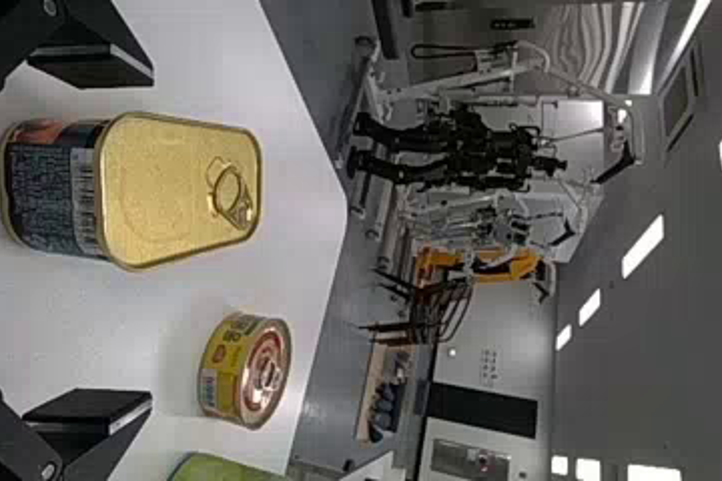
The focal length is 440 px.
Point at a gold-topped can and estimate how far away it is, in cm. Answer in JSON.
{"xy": [129, 189], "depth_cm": 14.9}
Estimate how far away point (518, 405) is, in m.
8.395
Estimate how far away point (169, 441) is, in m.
0.258
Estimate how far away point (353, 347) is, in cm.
375.9
